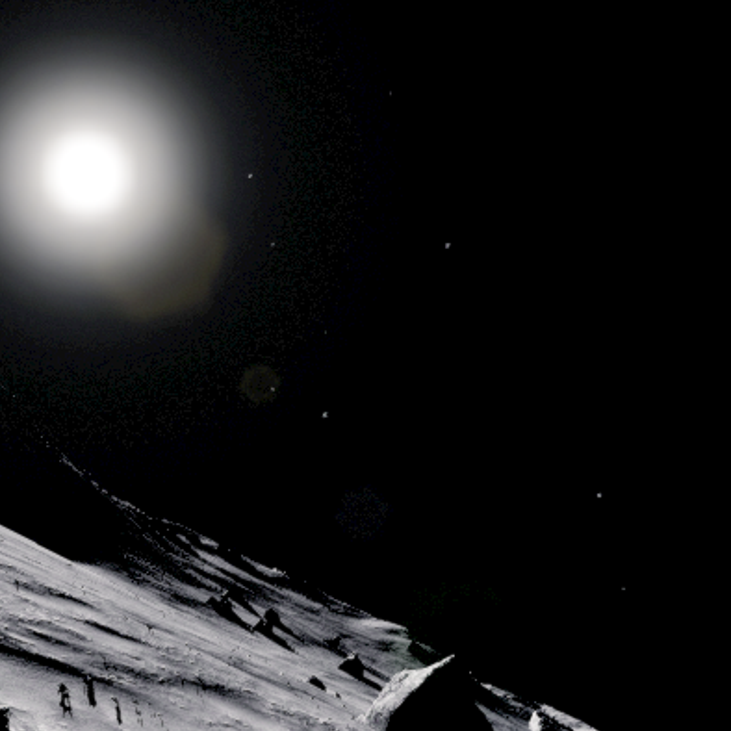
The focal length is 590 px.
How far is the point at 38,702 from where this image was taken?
228cm

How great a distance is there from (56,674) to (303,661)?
32.2 metres

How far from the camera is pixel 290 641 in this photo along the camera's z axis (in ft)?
127

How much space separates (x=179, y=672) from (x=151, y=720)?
4.57ft

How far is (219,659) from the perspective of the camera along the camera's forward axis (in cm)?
645

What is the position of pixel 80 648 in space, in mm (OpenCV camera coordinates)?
(-1980, 1977, 3696)

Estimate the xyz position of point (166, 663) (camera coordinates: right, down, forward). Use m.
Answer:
(-1.64, 2.46, 4.42)

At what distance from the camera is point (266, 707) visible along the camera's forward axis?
14.5 ft

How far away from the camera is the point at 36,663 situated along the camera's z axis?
288 cm

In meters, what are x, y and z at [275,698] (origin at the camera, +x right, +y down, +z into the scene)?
(-0.83, 3.05, 4.97)

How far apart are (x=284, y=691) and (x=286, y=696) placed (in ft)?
2.37

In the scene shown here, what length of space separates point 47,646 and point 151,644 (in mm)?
1727

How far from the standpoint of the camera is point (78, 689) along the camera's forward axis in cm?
274

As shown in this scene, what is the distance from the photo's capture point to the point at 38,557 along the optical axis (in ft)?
33.9

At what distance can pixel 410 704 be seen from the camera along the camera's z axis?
6.82 metres

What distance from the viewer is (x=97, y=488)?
57708 mm

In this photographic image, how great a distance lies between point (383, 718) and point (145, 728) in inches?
201

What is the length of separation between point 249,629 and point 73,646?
3560 cm

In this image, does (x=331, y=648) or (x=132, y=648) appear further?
(x=331, y=648)
